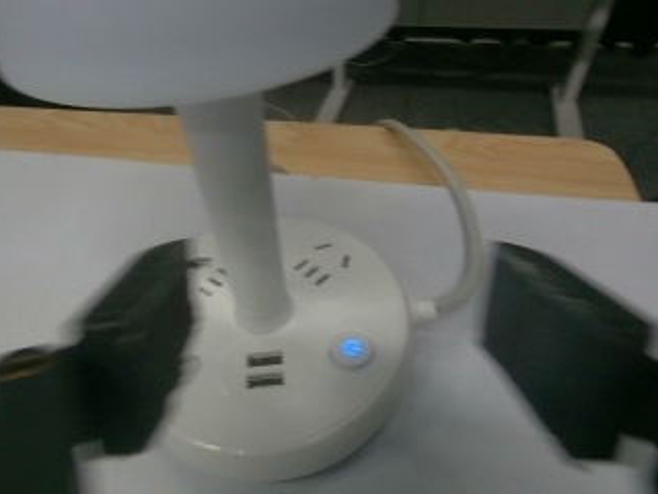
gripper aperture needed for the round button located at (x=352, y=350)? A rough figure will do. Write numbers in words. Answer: Fifteen millimetres
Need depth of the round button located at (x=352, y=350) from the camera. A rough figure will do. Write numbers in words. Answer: One hundred sixty-eight millimetres
